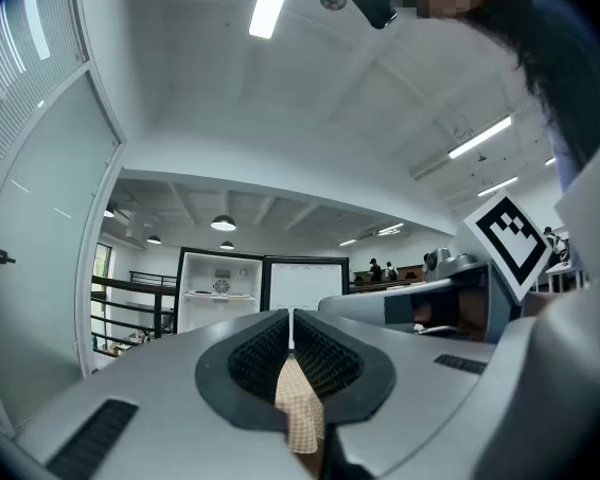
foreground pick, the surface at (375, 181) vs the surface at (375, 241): The surface at (375, 181).
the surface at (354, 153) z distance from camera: 2.70 m.
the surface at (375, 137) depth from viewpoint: 2.63 m.
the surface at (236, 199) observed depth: 4.48 m.
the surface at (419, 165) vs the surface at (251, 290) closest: The surface at (251, 290).
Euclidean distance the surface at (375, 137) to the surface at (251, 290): 3.38 m.
